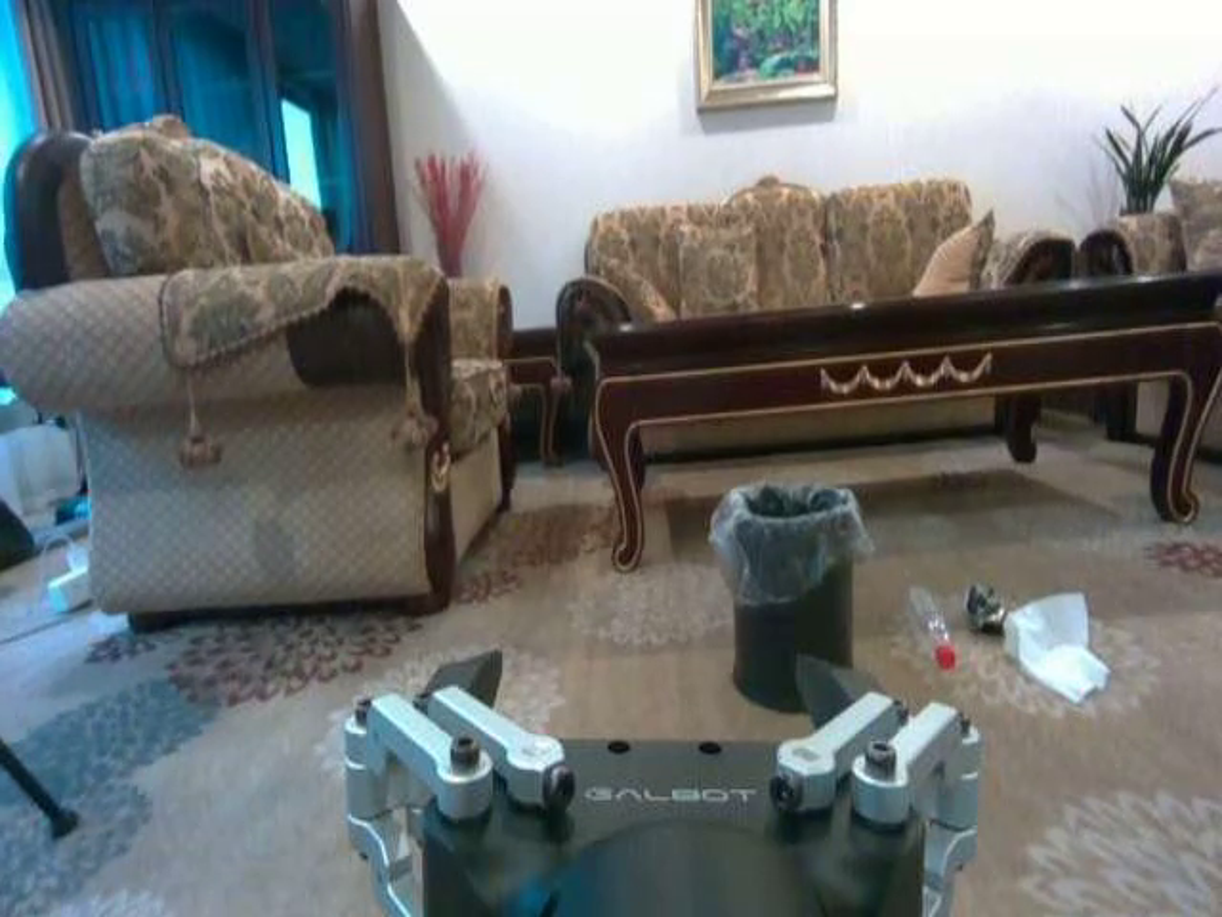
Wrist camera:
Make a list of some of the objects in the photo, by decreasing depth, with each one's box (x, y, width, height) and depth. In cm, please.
1. red decorative branches: [414, 153, 71, 124], 349.0 cm
2. framed painting: [697, 0, 139, 111], 342.8 cm
3. brown floral sofa: [558, 178, 515, 277], 325.8 cm
4. green potted plant: [1100, 88, 122, 128], 318.9 cm
5. beige throw pillow: [678, 222, 80, 95], 312.6 cm
6. beige throw pillow: [913, 212, 82, 86], 288.0 cm
7. wooden side table: [508, 329, 63, 137], 283.4 cm
8. beige throw pillow: [598, 258, 78, 67], 279.1 cm
9. brown floral sofa: [1079, 181, 143, 270], 225.9 cm
10. black trash can: [0, 501, 36, 68], 223.5 cm
11. dark wooden coffee table: [592, 273, 630, 298], 159.7 cm
12. beige upholstered armchair: [0, 120, 514, 495], 149.2 cm
13. beige throw pillow: [78, 122, 256, 155], 147.9 cm
14. clear plastic bottle: [907, 586, 50, 85], 117.7 cm
15. white crumpled tissue: [1004, 594, 105, 109], 112.4 cm
16. black trash can: [710, 483, 163, 230], 102.3 cm

